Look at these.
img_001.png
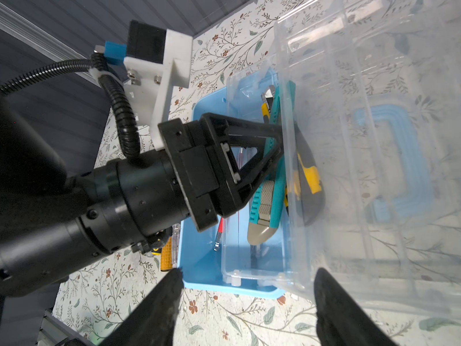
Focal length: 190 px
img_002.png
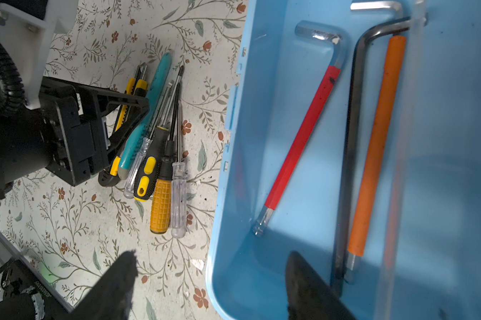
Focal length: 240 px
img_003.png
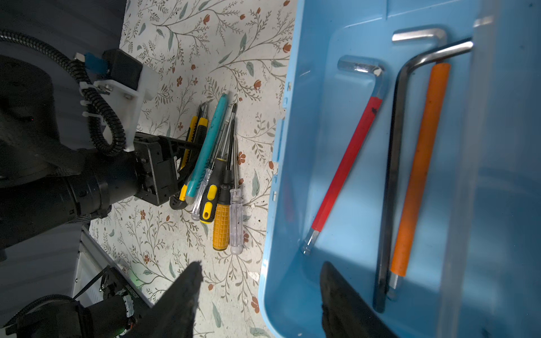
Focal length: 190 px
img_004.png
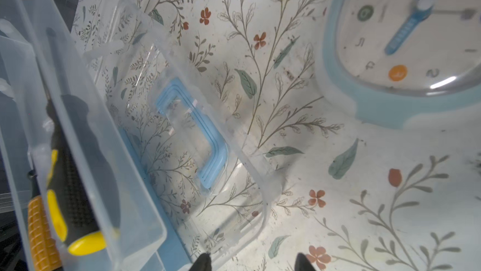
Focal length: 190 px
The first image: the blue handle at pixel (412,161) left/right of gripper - Right
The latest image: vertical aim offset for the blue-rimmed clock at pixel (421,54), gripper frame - 8.9 cm up
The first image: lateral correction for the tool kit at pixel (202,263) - Left
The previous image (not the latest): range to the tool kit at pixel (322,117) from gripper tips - 15.7 cm
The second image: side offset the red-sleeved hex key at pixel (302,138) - 8.2 cm right
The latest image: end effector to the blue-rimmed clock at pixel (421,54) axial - 4.3 cm
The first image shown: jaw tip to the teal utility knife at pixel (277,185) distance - 10.7 cm
